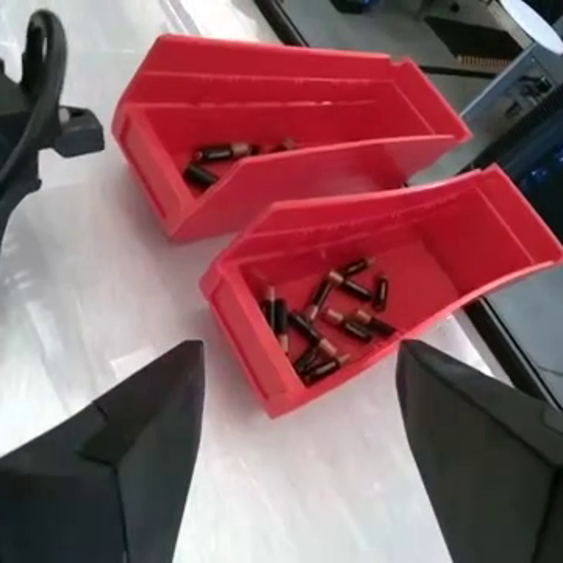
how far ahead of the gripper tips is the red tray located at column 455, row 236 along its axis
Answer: 14.4 inches.
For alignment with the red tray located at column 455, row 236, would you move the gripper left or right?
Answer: Right.
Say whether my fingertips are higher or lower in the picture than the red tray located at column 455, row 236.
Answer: Lower.
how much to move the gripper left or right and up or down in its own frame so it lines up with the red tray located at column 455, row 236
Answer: Right 7.0 inches; down 3.0 inches.
